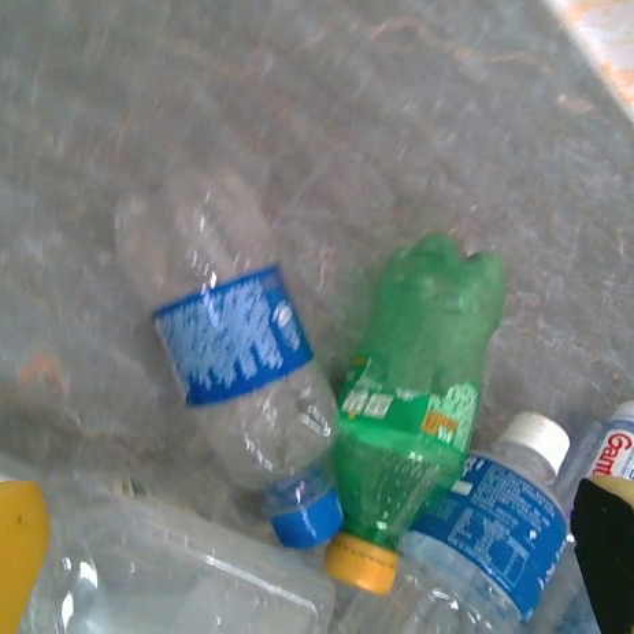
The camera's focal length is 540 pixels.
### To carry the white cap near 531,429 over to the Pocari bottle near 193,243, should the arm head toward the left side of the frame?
Yes.

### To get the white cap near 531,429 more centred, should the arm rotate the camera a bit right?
Yes.

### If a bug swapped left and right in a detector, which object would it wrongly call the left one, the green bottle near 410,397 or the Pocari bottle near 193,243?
The green bottle.

